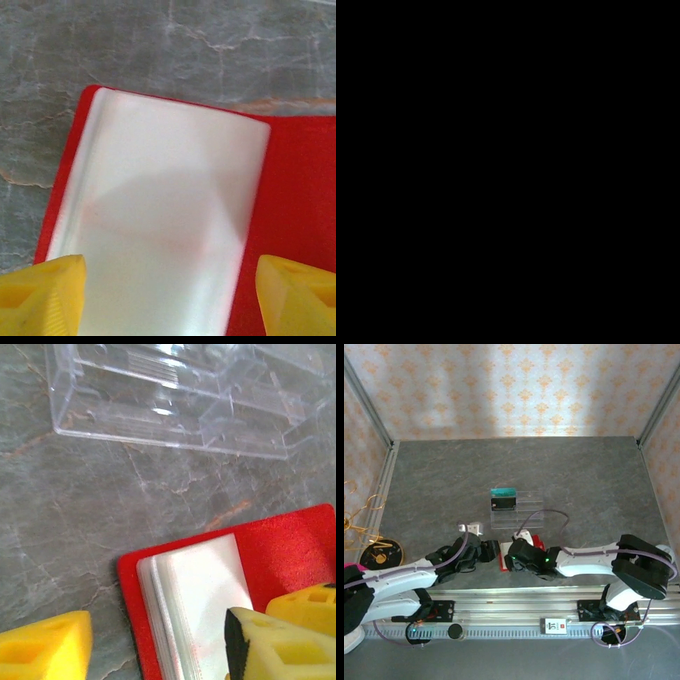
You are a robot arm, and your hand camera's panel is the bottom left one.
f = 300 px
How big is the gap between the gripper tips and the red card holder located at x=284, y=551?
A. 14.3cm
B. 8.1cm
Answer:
A
